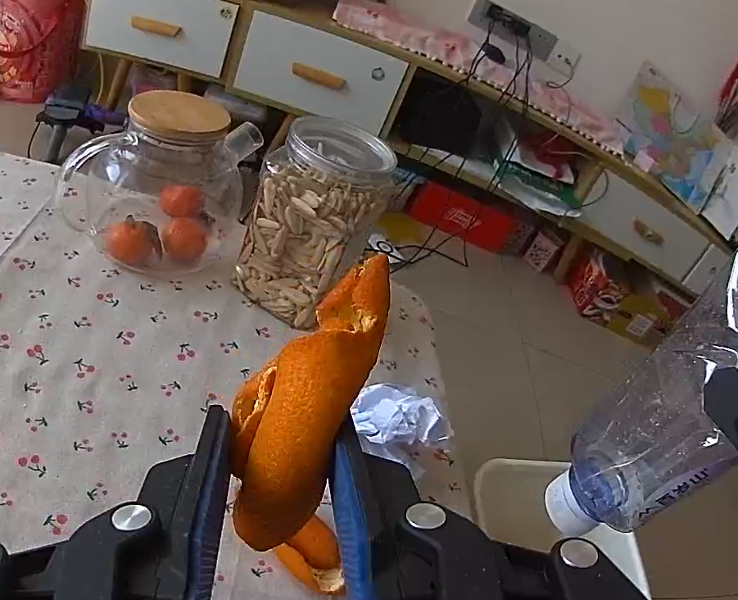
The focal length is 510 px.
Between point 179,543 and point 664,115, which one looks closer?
point 179,543

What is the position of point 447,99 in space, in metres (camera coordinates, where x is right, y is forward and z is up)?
(0.200, 1.132, 0.472)

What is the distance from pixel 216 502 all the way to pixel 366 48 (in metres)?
1.105

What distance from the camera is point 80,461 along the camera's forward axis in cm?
25.7

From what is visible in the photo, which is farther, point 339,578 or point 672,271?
point 672,271

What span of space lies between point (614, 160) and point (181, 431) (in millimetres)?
1226

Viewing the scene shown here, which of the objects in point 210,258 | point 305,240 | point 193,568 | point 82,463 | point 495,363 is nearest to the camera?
point 193,568

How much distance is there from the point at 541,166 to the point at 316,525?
115.7 centimetres

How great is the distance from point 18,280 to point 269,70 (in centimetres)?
88.5

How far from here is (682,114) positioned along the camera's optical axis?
1.267 metres

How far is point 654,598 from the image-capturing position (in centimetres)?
73.2

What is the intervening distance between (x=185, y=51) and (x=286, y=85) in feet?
0.821

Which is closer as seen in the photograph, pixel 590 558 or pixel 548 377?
pixel 590 558

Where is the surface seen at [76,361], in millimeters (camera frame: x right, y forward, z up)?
(-199, 304, -44)

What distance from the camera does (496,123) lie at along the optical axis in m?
1.222

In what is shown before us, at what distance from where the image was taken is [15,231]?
1.148 ft

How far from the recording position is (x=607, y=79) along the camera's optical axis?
1.275 m

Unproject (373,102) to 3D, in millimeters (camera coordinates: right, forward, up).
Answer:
(21, 1096, 448)

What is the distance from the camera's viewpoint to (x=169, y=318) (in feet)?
1.206

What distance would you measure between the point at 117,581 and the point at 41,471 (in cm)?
24.7

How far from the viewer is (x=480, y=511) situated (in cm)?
41.6

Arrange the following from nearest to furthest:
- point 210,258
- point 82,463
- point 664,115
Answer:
point 82,463 → point 210,258 → point 664,115

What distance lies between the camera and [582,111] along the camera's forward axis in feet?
3.762
